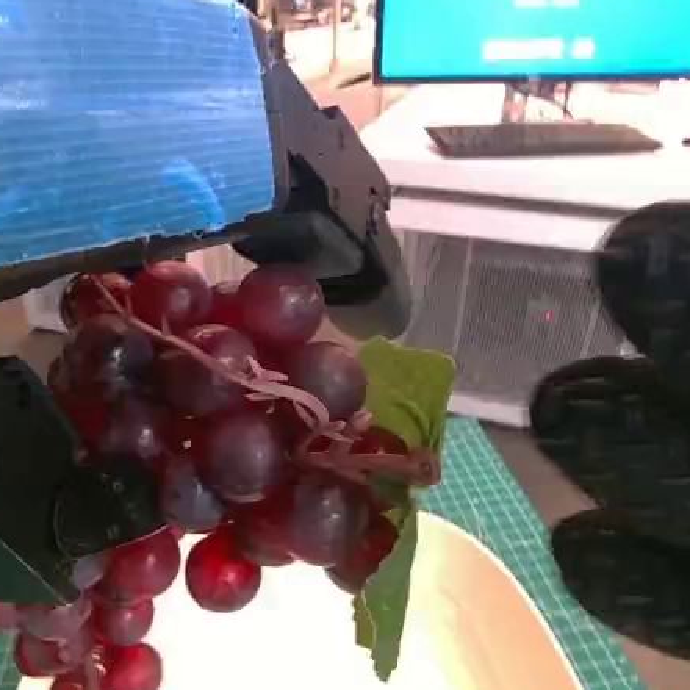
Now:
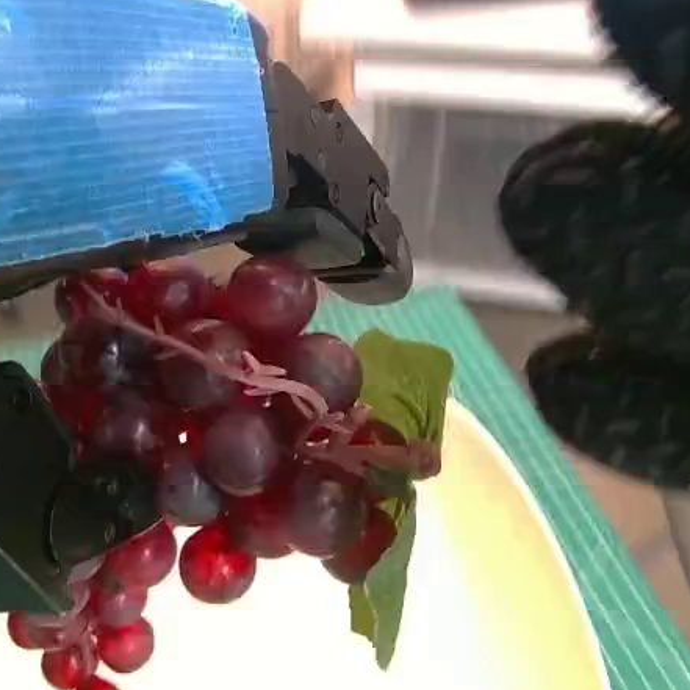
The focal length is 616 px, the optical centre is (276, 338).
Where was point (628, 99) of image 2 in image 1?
hidden
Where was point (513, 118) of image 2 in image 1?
[538, 252]
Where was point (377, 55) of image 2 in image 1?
[410, 193]
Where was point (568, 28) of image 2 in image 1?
[589, 176]
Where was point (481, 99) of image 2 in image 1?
[507, 234]
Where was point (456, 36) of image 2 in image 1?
[483, 178]
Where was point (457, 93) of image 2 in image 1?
[484, 228]
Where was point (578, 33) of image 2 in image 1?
[598, 180]
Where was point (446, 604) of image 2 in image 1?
out of view
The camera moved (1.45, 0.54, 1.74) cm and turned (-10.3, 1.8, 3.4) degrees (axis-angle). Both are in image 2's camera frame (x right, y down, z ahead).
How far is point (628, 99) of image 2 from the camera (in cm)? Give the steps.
Match in image 1: hidden, so can't triangulate
Depth by eye ~ 104.2 cm
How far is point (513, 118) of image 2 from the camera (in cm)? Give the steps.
Match in image 1: (538, 252)
Lens distortion: small
With the camera's turn undone = (538, 252) rotated by (10.3, -1.8, -3.4) degrees = (517, 121)
Disparity in x = 517 - 513 = 4 px, too small to triangulate
Depth by eye ~ 126.1 cm
